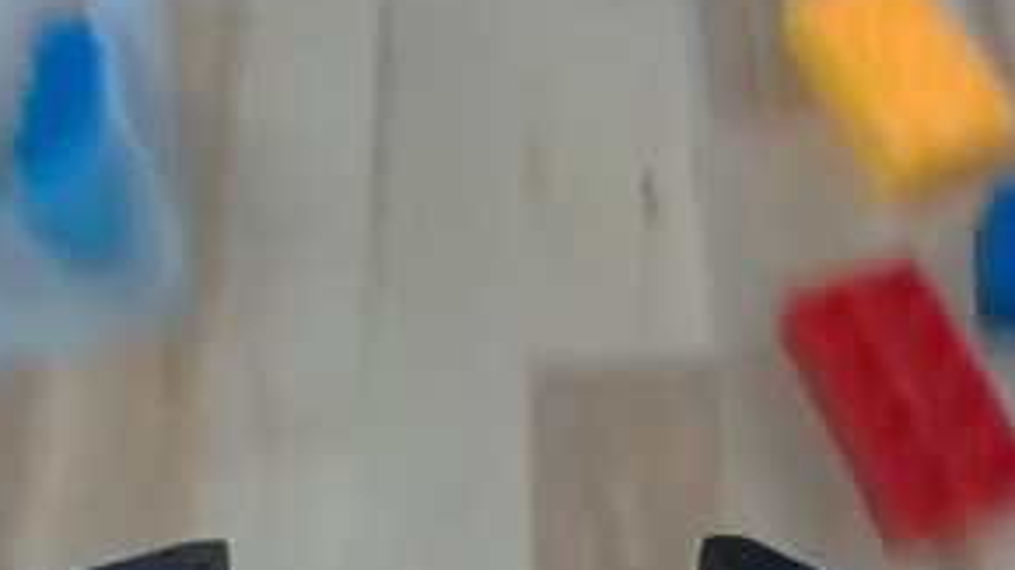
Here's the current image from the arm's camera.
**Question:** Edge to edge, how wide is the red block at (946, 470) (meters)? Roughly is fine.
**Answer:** Approx. 0.04 m.

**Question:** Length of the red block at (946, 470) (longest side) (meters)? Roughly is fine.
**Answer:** Approx. 0.07 m.

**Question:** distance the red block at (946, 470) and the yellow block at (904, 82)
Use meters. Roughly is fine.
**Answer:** Approx. 0.11 m.

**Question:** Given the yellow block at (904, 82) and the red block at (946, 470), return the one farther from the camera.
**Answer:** The yellow block.

